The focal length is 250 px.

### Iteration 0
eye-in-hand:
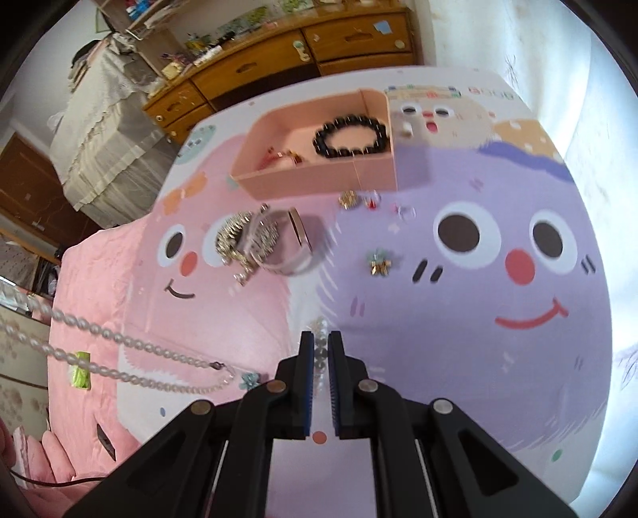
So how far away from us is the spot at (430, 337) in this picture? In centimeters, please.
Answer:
17.4 centimeters
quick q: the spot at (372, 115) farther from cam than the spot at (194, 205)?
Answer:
Nope
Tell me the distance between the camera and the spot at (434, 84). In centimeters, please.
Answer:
26.7 centimeters

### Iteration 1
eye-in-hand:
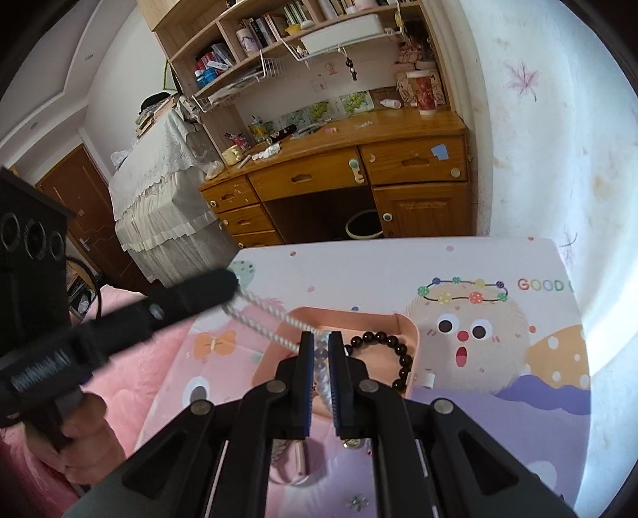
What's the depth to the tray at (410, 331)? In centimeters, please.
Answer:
25.5 centimeters
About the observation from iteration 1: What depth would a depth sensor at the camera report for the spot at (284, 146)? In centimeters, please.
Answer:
92.5 centimeters
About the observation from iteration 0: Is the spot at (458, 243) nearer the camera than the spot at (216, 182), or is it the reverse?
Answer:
The spot at (458, 243)
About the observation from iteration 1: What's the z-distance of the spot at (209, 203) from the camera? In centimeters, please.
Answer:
114.5 centimeters
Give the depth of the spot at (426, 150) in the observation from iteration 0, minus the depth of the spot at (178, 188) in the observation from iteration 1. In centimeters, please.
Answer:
-86.9 centimeters
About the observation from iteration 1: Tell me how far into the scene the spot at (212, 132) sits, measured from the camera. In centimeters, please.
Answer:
109.3 centimeters
